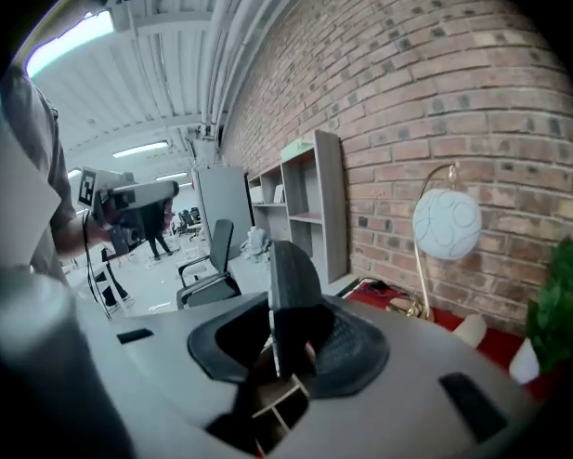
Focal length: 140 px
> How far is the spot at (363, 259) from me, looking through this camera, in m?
I'd say 0.547 m.
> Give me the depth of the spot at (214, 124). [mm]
Maybe 1926 mm.
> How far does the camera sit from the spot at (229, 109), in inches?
About 71.2 in from the camera.
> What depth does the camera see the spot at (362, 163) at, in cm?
Maybe 44.4 cm.
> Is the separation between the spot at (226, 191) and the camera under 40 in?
no
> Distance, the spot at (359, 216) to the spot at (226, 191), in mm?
I get 1388 mm.
